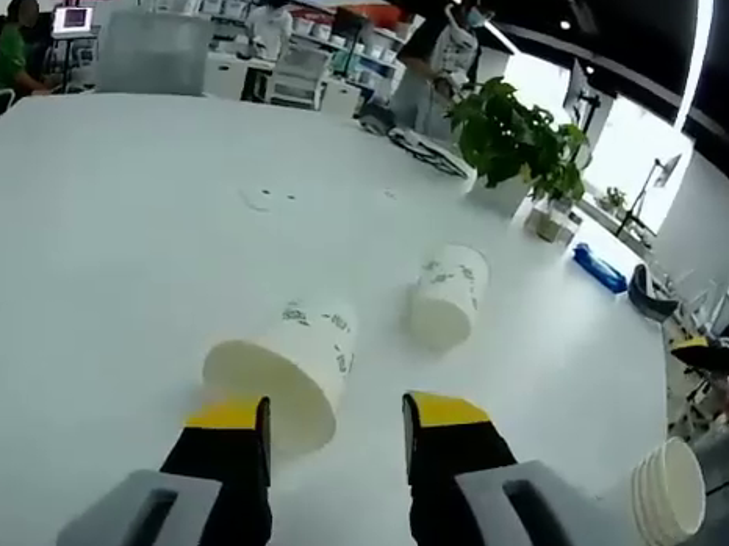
How far away from the viewer does the potted plant at 515,141 sit? A rough figure will do.
=> 62 centimeters
depth of pixel 285,63 relative to pixel 323,313, how much more
A rough figure will do.
=> 215 centimeters
Is the camera closer to the white table at 63,274 than to pixel 247,10?
=> yes
how far away is pixel 262,86 from the camera in this shot
A rough figure will do.
=> 246 centimeters
is pixel 288,515 behind pixel 438,114 depth-wise
=> no
How far is pixel 313,382 from me, looking through this camera? A rough figure will do.
=> 14 centimeters
Now find how far the white table at 63,274 is from the potted plant at 515,141. A rough figure will do.
=> 77 centimeters
